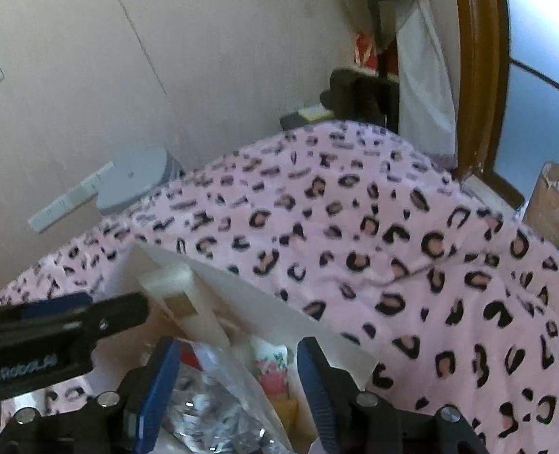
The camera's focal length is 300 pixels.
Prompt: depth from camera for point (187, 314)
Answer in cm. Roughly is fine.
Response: 22 cm

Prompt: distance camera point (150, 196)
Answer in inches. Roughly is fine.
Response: 23 in

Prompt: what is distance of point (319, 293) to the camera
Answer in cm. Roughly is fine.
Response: 33 cm

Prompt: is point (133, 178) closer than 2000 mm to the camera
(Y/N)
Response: Y

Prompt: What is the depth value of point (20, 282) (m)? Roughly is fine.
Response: 0.49 m

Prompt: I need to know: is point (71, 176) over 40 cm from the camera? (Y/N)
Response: Y

